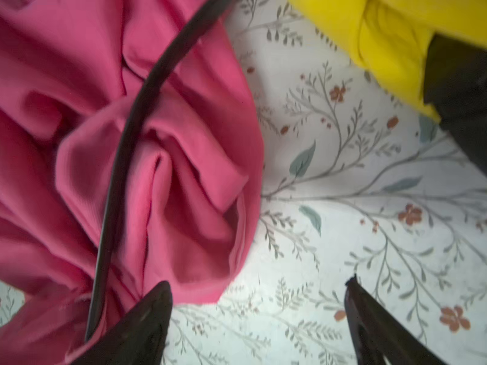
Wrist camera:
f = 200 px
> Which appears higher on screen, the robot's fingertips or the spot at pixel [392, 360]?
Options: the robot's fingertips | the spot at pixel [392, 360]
the robot's fingertips
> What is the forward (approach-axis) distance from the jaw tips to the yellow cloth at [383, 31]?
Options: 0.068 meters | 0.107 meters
0.107 meters
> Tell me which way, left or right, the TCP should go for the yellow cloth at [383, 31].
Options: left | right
right
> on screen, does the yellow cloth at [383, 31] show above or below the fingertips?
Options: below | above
above
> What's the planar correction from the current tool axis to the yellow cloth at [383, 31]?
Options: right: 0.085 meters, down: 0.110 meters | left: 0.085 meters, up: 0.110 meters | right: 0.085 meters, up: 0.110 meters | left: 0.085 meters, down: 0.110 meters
right: 0.085 meters, up: 0.110 meters
